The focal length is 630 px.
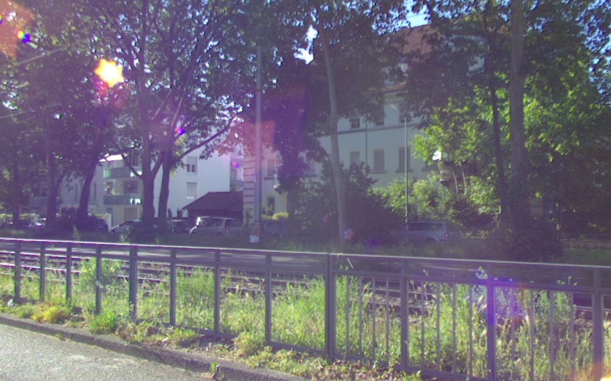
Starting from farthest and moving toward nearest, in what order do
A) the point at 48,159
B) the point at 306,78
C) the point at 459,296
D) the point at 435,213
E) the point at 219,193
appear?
the point at 219,193 > the point at 435,213 > the point at 48,159 > the point at 306,78 > the point at 459,296

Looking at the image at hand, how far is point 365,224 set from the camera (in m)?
27.1

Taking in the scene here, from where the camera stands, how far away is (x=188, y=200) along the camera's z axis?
234 ft

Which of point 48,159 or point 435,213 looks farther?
point 435,213

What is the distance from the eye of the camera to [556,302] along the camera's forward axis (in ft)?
37.2

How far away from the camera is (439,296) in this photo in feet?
40.8

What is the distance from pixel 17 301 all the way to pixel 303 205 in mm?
19886

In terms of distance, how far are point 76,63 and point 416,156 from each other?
2669 cm

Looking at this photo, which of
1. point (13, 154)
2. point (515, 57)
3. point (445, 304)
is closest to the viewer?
point (445, 304)

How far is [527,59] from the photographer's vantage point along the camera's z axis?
74.9 feet

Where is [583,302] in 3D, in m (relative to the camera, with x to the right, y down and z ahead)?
(4.90, 1.93, 11.17)

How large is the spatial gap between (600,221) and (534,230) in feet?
66.3

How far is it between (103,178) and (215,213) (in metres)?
16.4

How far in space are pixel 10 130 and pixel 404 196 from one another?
3165 cm

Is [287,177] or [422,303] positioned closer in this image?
[422,303]

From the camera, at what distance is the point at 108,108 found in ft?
148

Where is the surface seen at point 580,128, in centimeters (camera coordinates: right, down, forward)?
(1590, -349, 3660)

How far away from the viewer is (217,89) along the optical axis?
3106 centimetres

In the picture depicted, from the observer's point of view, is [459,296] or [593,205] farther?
[593,205]

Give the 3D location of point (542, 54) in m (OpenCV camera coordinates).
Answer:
(7.55, -4.21, 20.18)

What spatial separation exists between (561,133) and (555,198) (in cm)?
884

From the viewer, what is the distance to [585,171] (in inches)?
1426

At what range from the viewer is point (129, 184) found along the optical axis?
69.4 m
